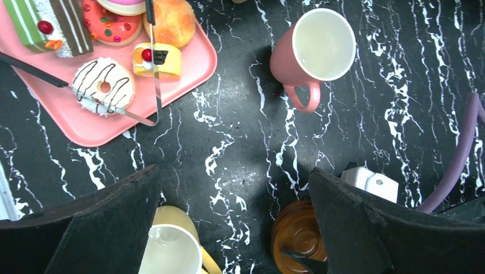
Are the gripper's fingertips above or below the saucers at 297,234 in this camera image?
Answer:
above
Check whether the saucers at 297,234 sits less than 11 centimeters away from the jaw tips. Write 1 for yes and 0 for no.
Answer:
0
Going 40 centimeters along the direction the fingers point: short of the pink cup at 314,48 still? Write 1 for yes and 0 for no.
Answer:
0
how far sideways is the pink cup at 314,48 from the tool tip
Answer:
10.0 centimeters right
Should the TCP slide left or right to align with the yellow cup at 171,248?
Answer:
left
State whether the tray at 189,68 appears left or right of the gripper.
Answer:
left
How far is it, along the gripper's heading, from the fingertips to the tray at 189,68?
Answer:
21.4 centimeters
